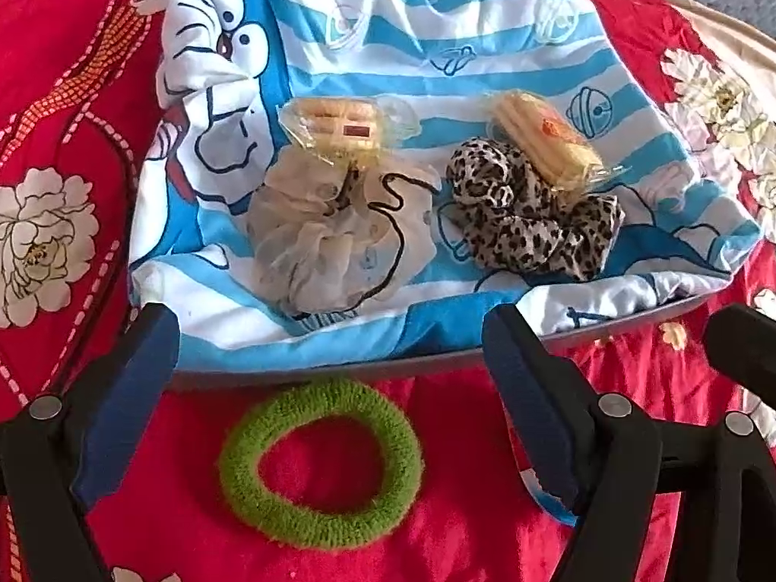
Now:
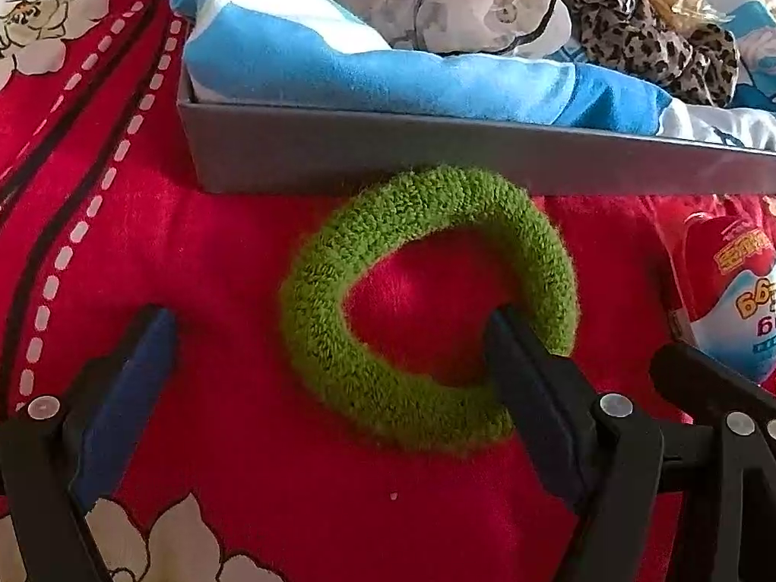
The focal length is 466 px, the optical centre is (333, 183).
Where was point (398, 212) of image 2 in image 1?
[284, 415]
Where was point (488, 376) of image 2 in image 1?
[352, 512]
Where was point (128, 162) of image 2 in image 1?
hidden
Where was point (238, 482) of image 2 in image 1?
[201, 564]
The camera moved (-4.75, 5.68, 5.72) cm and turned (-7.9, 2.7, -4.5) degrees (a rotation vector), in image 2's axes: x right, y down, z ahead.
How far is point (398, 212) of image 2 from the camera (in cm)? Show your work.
Match in image 1: (284, 415)
Lens distortion: too large to triangulate
Depth by eye: about 10.8 cm
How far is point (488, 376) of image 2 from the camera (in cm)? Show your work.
Match in image 1: (352, 512)
Lens distortion: too large to triangulate
Depth by eye: about 10.4 cm
